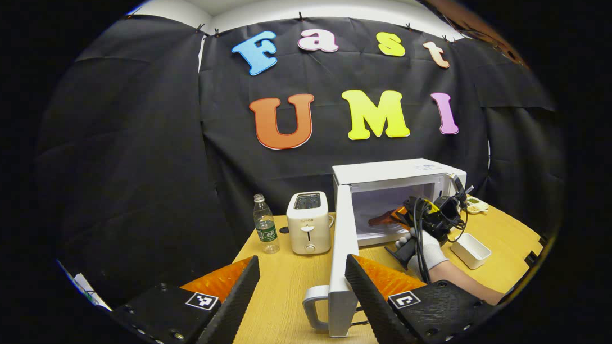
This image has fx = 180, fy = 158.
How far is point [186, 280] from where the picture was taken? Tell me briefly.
The range from the camera to point [186, 280] is 55.0 cm.

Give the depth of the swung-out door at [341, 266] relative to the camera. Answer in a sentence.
Looking through the camera, the swung-out door at [341, 266] is about 15.0 cm away.

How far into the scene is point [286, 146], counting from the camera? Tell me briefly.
From the lens, point [286, 146] is about 81.7 cm away.

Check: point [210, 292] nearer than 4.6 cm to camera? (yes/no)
no

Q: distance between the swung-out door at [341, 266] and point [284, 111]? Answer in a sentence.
The segment joining the swung-out door at [341, 266] and point [284, 111] has a length of 78.9 cm.

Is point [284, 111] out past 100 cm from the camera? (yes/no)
no

